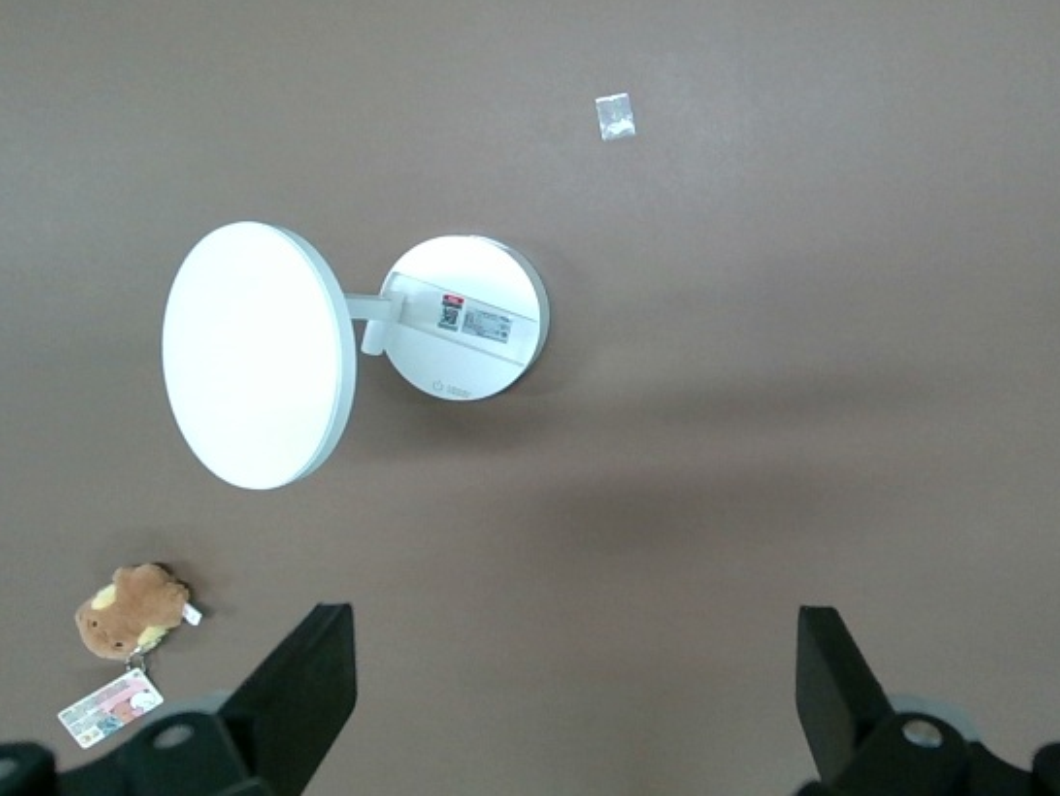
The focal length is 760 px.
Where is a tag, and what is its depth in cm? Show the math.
Location: (111, 707)
Edge pixels: (70, 733), (150, 682)
Size in pixels = sqrt((150 - 70)**2 + (733 - 682)**2) = 95 px
True size ~ 8.2 cm
Depth = focal length * true size / size in pixels = 760 * 8.2 / 95 = 65.6 cm
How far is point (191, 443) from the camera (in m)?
0.34
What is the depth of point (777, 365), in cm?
55.4
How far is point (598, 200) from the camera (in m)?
0.55
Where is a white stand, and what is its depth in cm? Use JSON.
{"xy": [455, 317], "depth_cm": 53.3}
